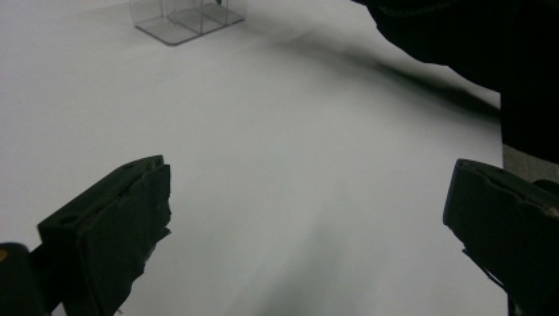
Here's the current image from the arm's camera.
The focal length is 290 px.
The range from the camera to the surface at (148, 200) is 7.7 centimetres.
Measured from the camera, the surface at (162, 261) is 14.5 centimetres away.
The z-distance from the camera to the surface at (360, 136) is 25.0 centimetres.
